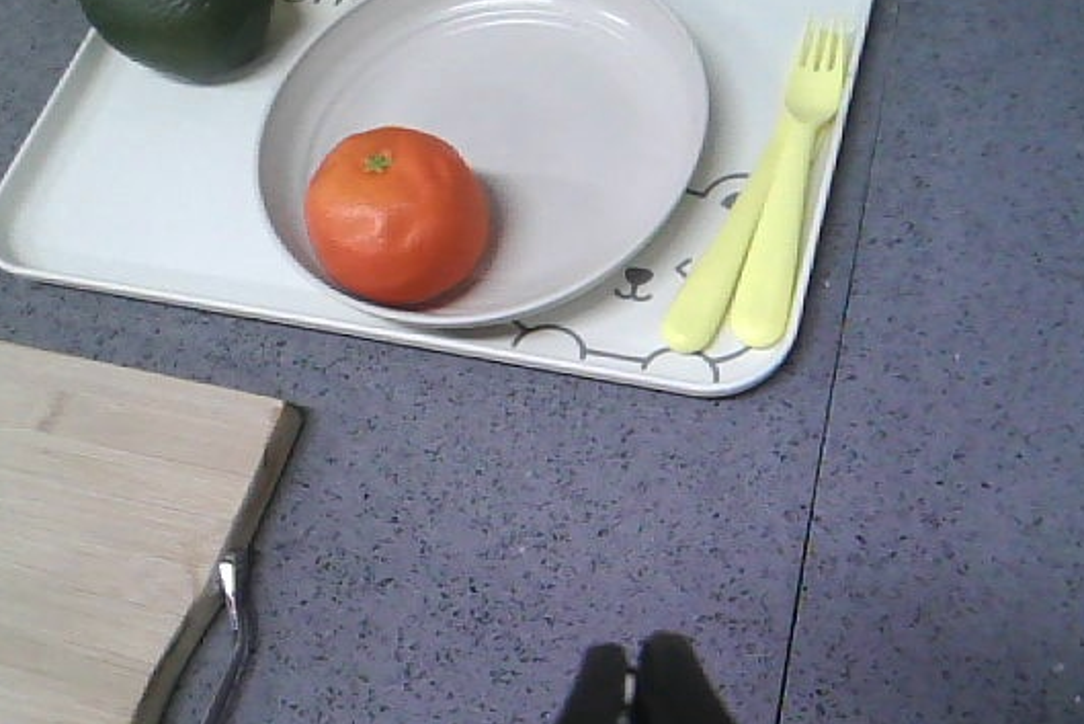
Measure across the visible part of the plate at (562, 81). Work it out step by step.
Physical size: about 19.3 cm
Edge pixels: (259, 150), (699, 150)
Size in pixels = 699 - 259 = 440 px
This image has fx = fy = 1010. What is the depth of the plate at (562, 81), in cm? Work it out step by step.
Distance from the camera = focal length * physical size / size in pixels = 1010 * 19.3 / 440 = 44.3 cm
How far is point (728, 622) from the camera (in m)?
0.364
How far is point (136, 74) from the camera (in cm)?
51.2
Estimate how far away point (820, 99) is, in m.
0.438
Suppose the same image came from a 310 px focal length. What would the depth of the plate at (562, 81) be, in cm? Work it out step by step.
Distance from the camera = focal length * physical size / size in pixels = 310 * 19.3 / 440 = 13.6 cm
